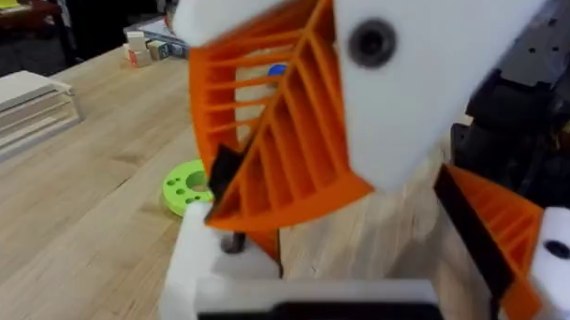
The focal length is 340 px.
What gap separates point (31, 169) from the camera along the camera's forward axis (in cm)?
41.1

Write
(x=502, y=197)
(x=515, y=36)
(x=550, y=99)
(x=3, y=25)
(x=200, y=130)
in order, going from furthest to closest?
1. (x=3, y=25)
2. (x=550, y=99)
3. (x=502, y=197)
4. (x=200, y=130)
5. (x=515, y=36)

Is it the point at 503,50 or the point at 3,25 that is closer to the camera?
the point at 503,50

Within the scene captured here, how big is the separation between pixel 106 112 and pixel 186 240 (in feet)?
1.60

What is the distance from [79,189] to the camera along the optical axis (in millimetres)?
391

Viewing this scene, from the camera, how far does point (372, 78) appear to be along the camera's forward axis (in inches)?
3.64

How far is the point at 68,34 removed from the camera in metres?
2.29

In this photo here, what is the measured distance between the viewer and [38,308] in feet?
0.91

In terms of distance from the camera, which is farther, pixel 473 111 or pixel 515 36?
pixel 473 111

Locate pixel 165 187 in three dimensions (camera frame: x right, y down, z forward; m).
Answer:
(-0.133, 0.031, 0.376)

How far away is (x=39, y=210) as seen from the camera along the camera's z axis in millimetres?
361

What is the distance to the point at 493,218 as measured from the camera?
18.3 cm

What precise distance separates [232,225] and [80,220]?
30.3 cm

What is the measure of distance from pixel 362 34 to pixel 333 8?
0.01 meters

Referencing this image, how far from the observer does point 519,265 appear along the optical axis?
0.559ft

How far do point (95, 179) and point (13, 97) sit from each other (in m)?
0.17

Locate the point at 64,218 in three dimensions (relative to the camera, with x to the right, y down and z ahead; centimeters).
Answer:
(-23.4, 6.2, 35.5)

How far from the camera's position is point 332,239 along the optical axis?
362mm

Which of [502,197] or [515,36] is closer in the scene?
[515,36]

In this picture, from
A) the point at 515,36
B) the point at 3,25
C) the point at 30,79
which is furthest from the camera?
the point at 3,25

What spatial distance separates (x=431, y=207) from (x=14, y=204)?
1.555 ft

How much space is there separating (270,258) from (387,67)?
0.264ft

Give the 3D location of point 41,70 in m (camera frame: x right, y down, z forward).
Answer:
(-1.806, -0.663, 2.493)
